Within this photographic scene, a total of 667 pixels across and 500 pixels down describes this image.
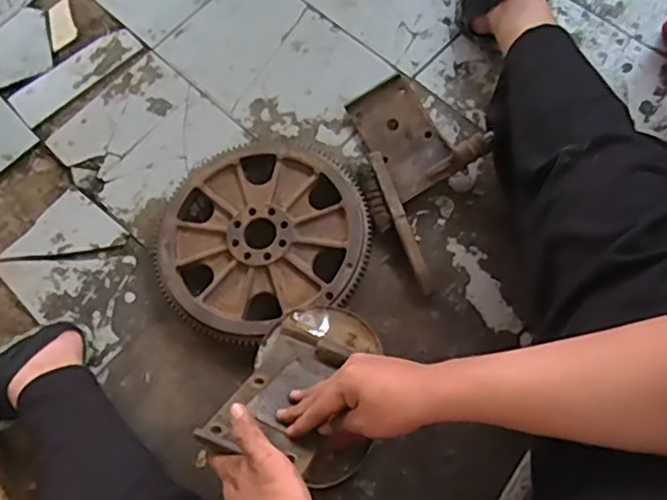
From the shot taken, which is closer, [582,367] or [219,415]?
[582,367]

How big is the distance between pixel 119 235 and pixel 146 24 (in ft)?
1.285

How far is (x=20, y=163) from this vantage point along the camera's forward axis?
103.8cm

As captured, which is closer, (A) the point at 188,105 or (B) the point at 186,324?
(B) the point at 186,324

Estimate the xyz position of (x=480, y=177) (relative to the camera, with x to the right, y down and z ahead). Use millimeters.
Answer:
(219, -109, 942)

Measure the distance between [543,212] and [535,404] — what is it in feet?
0.818

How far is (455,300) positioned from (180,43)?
24.98 inches

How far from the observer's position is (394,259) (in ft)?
3.014

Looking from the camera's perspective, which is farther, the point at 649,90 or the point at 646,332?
the point at 649,90

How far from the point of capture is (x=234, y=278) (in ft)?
2.968

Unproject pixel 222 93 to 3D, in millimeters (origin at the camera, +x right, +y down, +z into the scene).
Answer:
(-183, -258, 1041)

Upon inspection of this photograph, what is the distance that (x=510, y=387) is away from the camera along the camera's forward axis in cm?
52.4

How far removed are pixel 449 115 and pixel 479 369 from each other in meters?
0.538

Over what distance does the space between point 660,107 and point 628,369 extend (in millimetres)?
579

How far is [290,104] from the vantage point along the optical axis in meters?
1.024

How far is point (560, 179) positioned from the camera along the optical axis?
69.2cm

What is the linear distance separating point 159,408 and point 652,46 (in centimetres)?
88.5

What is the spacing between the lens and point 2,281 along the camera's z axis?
0.968m

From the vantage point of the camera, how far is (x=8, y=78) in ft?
3.590

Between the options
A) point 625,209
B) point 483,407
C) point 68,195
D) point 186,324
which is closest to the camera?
point 483,407

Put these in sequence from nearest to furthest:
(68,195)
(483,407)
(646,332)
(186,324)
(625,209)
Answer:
(646,332) → (483,407) → (625,209) → (186,324) → (68,195)

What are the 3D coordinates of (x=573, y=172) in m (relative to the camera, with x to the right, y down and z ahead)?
(0.260, -0.083, 0.683)

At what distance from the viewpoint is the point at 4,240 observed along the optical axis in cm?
99.4
